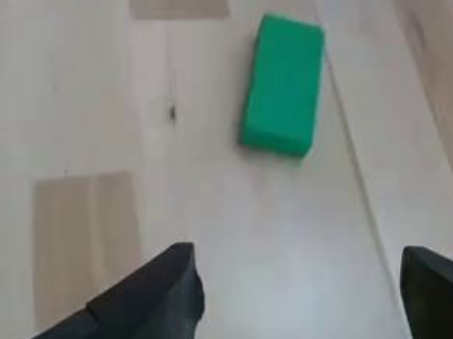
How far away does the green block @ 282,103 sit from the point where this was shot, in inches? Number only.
8.3
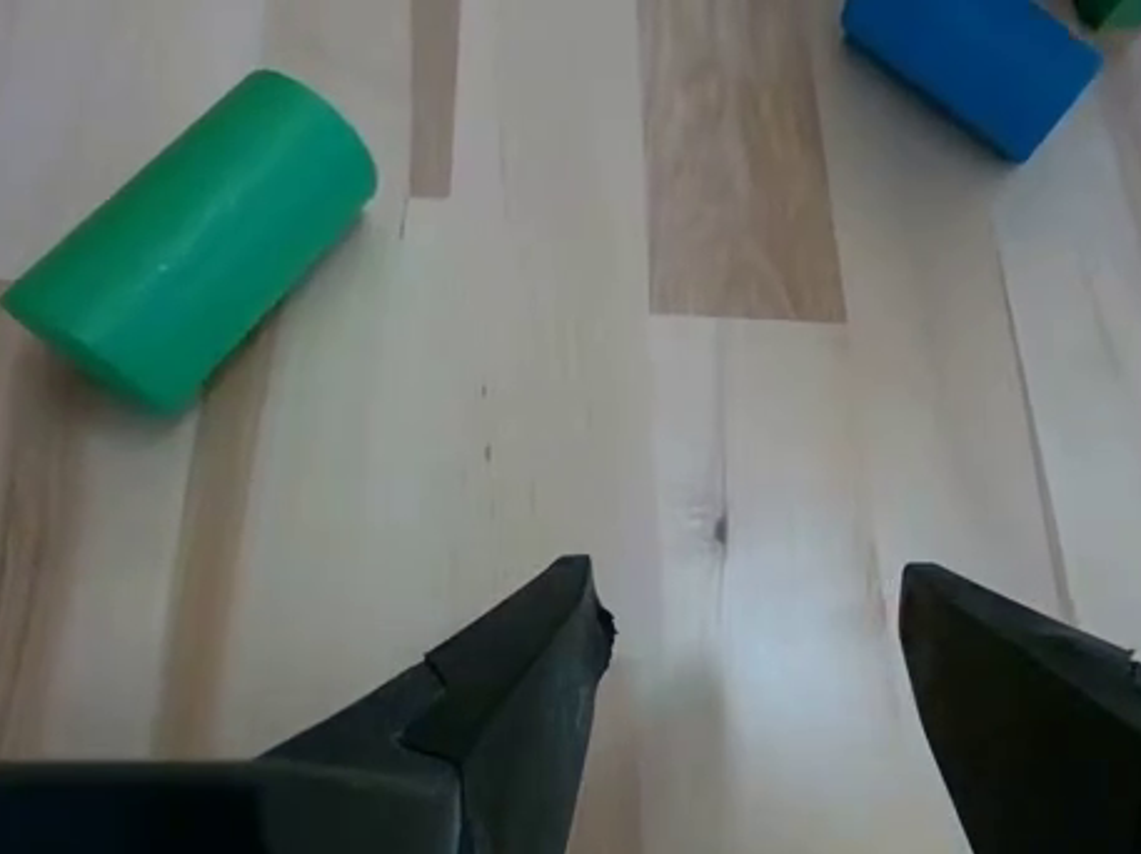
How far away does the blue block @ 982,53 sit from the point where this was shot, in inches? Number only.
7.9
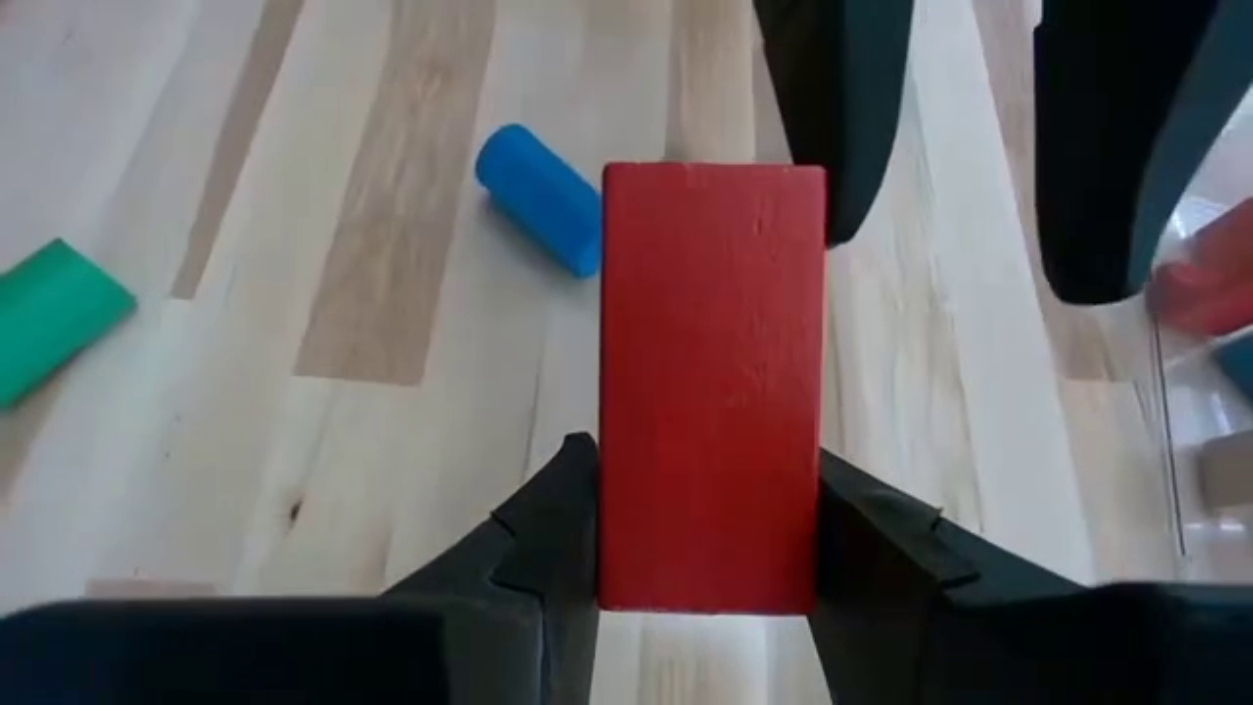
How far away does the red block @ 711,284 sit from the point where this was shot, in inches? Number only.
3.4
